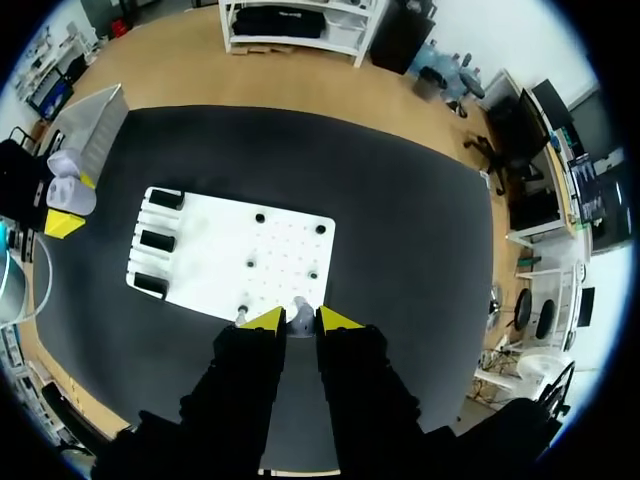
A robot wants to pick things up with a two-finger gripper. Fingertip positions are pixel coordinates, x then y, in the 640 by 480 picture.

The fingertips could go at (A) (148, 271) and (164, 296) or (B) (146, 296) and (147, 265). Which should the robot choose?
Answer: B

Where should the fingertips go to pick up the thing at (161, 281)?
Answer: [[153, 298], [158, 269]]

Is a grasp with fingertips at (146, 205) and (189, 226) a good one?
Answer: No

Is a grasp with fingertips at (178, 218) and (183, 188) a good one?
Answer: Yes

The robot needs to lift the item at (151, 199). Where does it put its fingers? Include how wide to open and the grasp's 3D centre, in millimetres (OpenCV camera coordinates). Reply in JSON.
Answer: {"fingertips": [[167, 216], [175, 188]], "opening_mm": 43, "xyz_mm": [-197, -44, 258]}

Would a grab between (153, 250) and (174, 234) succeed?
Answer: No

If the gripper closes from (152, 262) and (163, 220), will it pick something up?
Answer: Yes

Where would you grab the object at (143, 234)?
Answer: [[160, 257], [166, 228]]

